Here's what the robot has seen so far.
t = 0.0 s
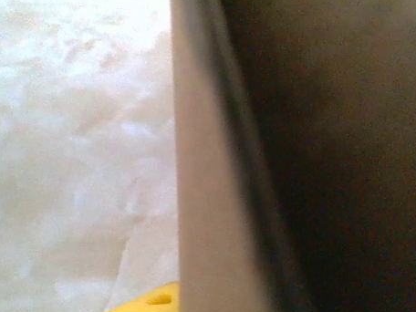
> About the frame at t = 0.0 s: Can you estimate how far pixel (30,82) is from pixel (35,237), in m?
0.096
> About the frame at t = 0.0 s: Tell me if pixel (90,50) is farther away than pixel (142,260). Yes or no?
yes
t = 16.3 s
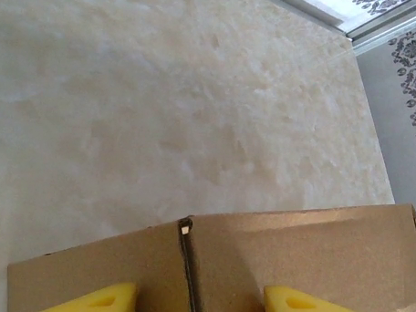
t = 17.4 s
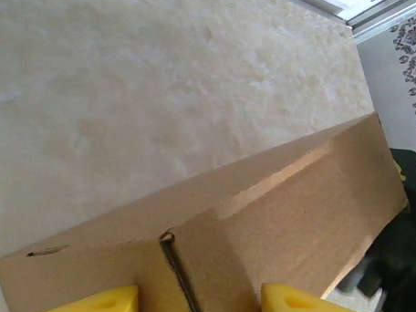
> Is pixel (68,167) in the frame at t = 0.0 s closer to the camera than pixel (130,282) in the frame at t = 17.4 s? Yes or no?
no
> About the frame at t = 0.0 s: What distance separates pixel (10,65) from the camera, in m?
0.214
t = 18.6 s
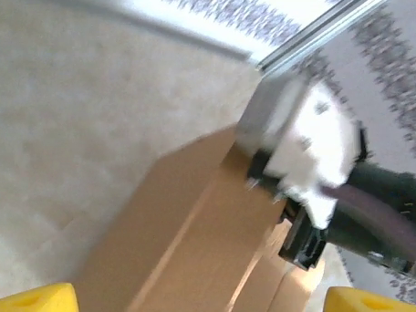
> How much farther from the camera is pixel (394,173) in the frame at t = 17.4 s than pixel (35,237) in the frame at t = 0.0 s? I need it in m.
0.027
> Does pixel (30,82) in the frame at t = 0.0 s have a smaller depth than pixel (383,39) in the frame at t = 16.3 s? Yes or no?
yes
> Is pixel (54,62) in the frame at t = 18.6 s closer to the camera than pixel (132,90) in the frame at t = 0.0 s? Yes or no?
no
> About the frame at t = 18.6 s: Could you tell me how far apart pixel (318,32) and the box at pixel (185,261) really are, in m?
0.668
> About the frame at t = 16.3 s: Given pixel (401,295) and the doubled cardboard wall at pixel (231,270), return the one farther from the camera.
pixel (401,295)
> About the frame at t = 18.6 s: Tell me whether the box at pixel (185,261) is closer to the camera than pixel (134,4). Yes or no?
yes
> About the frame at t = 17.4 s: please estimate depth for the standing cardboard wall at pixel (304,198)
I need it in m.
0.128
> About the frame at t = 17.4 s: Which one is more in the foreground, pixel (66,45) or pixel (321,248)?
pixel (321,248)
